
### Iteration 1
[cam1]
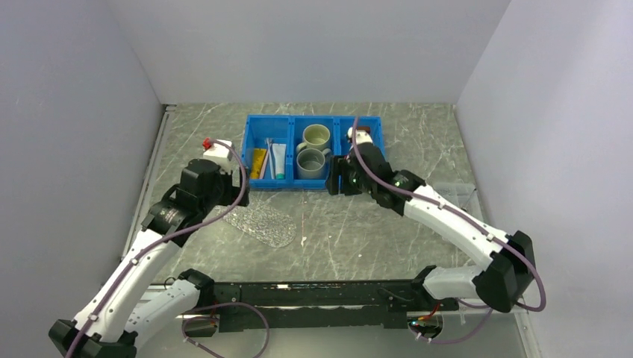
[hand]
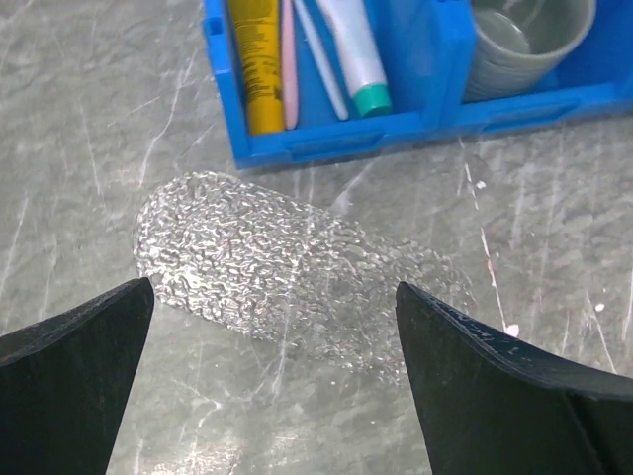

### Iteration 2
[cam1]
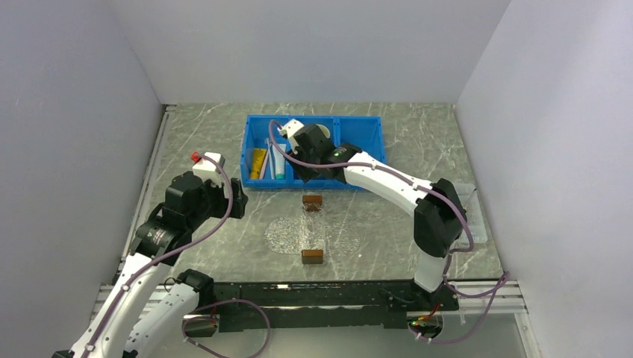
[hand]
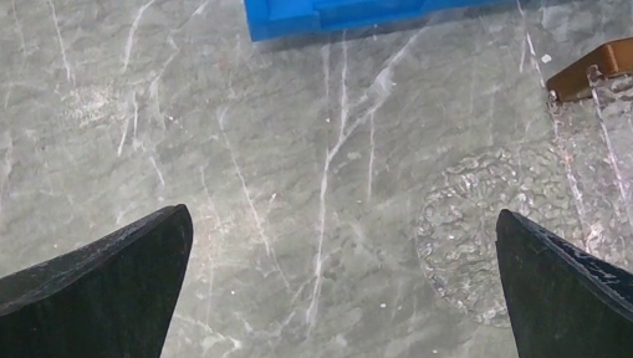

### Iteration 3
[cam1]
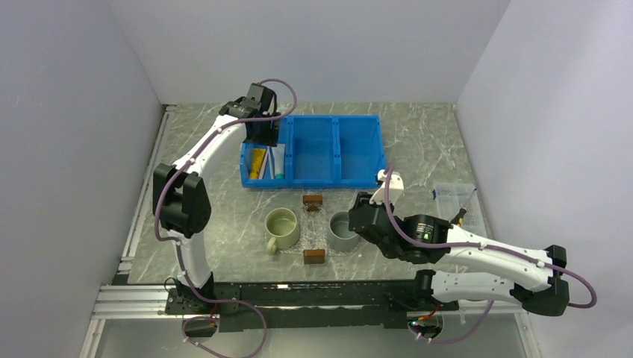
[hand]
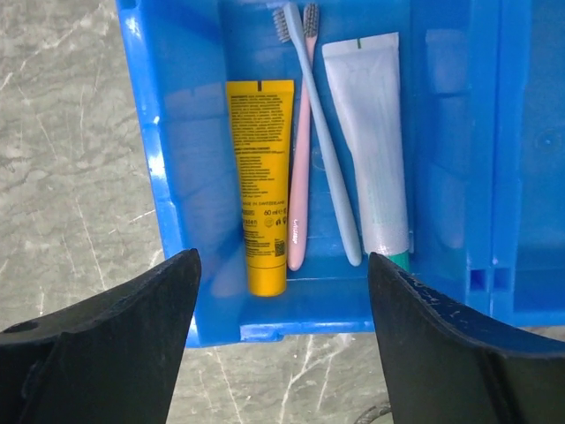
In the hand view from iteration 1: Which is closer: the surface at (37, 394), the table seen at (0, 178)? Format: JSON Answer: {"answer": "surface at (37, 394)"}
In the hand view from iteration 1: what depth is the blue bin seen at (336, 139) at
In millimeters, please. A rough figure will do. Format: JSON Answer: {"answer_mm": 314}
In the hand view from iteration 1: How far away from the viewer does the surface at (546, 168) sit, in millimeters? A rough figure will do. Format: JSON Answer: {"answer_mm": 384}
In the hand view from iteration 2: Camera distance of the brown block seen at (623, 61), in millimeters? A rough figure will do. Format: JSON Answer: {"answer_mm": 290}
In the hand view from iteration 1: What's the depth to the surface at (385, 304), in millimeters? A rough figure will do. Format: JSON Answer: {"answer_mm": 356}
